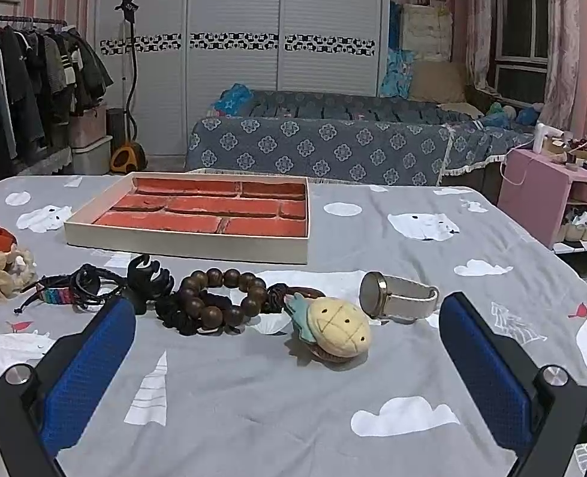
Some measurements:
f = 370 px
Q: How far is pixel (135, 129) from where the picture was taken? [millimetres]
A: 3256 millimetres
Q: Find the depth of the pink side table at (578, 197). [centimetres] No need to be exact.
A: 147 centimetres
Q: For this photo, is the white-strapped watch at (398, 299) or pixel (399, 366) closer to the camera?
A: Pixel (399, 366)
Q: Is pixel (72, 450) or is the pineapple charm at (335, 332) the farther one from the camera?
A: The pineapple charm at (335, 332)
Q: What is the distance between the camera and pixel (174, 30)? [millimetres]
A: 3102 millimetres
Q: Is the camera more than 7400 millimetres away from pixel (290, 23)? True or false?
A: False
